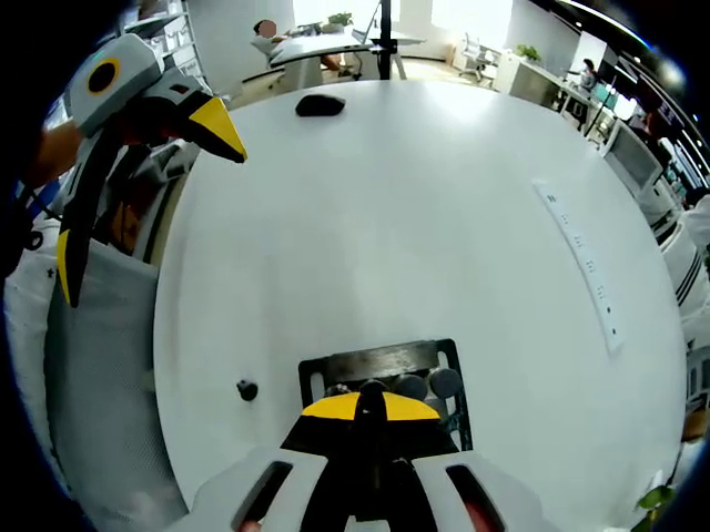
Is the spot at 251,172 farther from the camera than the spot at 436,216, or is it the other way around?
spot at 251,172

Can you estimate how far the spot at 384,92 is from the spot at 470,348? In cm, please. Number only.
54.2

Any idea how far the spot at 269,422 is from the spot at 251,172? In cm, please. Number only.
32.8

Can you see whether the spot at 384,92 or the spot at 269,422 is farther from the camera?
spot at 384,92

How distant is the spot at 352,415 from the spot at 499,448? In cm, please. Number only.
18.6

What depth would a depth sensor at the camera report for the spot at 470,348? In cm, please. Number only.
19.8

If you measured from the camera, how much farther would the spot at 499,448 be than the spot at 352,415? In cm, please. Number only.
7.5

